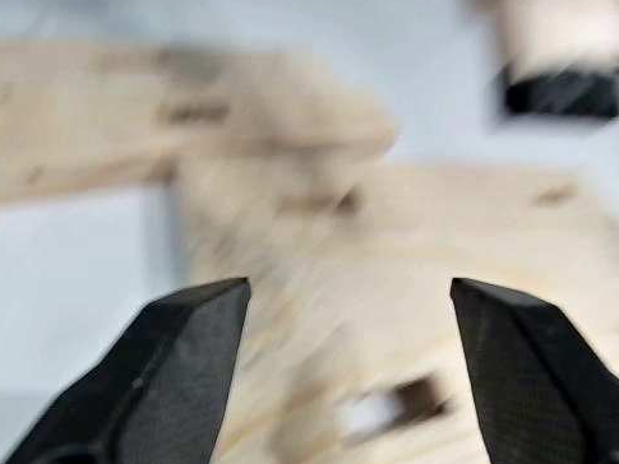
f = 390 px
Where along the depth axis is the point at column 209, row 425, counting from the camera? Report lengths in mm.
76mm
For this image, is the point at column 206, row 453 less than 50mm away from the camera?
No
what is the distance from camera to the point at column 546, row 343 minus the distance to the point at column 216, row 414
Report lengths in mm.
-21mm
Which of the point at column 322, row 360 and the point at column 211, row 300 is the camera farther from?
The point at column 322, row 360
